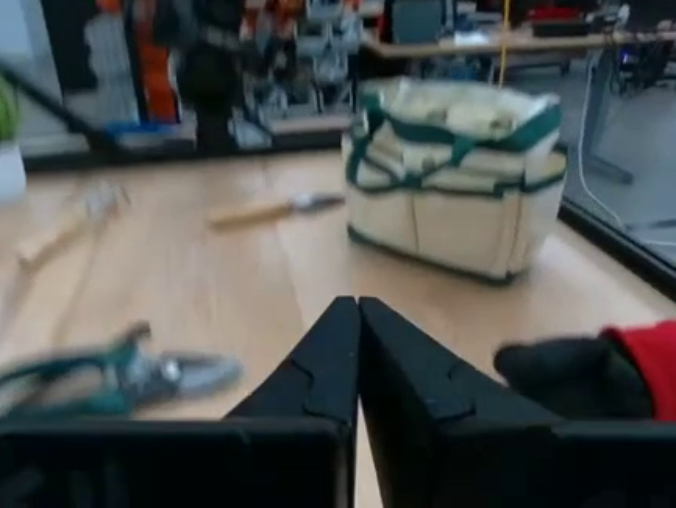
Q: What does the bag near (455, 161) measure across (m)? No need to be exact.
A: 0.19 m
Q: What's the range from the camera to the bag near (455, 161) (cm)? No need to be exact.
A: 38 cm
